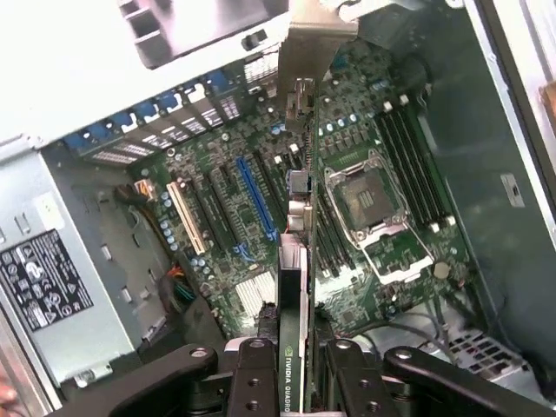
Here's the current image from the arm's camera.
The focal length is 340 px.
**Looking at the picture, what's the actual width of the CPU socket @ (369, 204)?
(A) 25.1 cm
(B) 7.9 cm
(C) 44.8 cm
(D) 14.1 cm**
B

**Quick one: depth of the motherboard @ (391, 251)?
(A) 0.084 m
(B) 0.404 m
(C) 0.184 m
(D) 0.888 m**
B

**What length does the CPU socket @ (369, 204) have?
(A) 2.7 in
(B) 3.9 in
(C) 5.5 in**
C

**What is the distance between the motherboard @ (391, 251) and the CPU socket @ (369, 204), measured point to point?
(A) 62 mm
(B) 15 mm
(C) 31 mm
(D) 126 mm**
A

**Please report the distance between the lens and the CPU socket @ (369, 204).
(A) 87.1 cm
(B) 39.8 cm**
B

